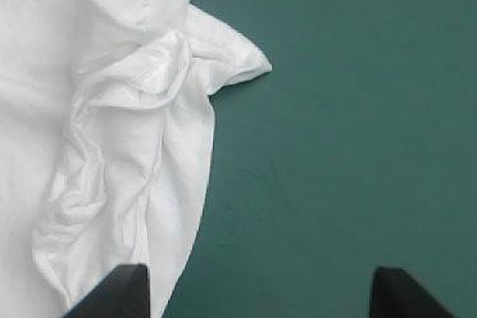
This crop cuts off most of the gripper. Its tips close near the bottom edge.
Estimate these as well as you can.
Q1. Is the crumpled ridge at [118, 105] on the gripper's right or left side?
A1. left

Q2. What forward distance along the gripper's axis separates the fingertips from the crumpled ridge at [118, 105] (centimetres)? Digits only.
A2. 20.3

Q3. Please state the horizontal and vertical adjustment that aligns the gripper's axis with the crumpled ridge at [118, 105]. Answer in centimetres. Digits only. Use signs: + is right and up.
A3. -7.0, -2.2

